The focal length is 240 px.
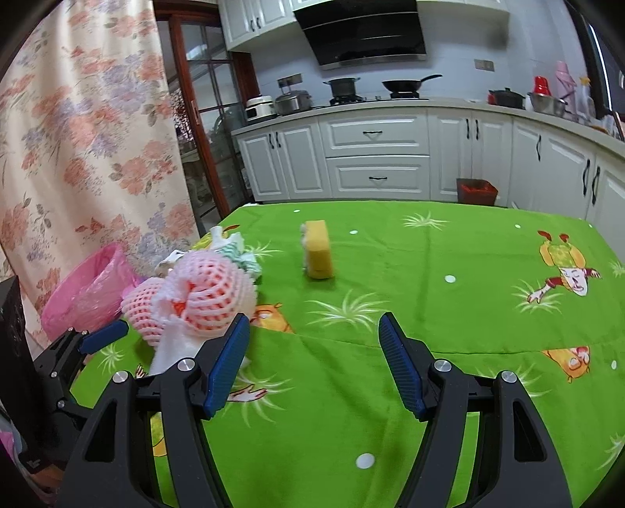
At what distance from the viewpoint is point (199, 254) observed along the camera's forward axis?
0.183 metres

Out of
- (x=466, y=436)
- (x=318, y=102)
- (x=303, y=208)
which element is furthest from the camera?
(x=318, y=102)

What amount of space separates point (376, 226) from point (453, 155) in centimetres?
134.9

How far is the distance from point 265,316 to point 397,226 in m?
0.227

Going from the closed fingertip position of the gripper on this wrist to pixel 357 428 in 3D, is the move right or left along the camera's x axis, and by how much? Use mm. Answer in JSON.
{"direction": "right", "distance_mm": 30}

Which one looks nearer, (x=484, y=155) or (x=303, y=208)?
(x=303, y=208)

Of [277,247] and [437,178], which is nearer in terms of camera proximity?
[277,247]

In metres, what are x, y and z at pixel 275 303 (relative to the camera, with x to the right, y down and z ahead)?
(-0.042, 0.050, 0.263)

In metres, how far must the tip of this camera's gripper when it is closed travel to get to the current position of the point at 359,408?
0.083

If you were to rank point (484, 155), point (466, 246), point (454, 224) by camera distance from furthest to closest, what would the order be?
point (484, 155) → point (454, 224) → point (466, 246)

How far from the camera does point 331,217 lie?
401mm

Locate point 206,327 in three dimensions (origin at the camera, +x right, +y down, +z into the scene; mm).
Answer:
(-82, 52, 166)

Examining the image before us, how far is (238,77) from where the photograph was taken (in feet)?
5.915

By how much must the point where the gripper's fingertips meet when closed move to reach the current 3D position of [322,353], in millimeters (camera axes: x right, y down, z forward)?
(6, 45, 69)

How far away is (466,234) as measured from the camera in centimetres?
28.9

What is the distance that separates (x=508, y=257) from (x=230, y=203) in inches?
87.93

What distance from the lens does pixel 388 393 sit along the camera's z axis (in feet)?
0.505

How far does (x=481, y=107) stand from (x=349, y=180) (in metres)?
1.081

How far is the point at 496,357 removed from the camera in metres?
0.146

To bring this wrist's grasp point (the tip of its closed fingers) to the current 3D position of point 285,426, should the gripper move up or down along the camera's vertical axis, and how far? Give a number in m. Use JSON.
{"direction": "down", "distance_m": 0.089}

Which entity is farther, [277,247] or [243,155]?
[243,155]

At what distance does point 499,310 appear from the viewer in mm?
181

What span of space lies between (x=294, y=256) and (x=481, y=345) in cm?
25.4

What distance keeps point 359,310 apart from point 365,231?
5.93 inches

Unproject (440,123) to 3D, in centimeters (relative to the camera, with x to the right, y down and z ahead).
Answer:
(78.2, -83.3, 116.7)

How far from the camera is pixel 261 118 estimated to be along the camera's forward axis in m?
1.744

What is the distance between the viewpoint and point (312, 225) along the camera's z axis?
28.4 cm
